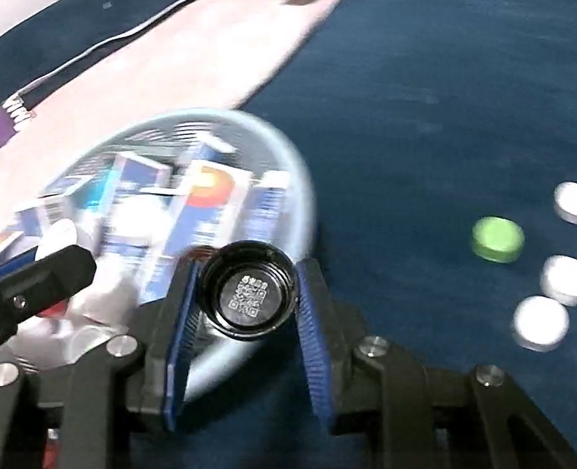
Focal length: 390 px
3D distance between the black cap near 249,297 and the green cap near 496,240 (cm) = 18.7
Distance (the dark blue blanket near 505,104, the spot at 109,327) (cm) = 36.6
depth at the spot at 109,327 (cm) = 19.1
